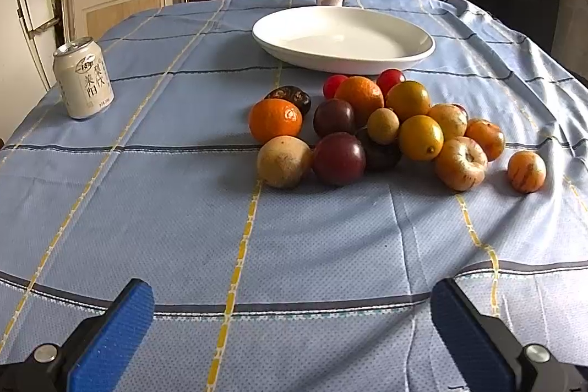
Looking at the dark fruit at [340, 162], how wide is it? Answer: It's about 3.8 cm across.
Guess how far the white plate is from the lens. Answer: Looks like 48.2 cm.
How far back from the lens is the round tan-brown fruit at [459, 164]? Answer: Looks like 24.0 cm.
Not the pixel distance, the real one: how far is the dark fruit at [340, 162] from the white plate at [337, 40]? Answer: Approximately 31.8 cm.
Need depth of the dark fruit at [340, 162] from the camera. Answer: About 24.5 cm.
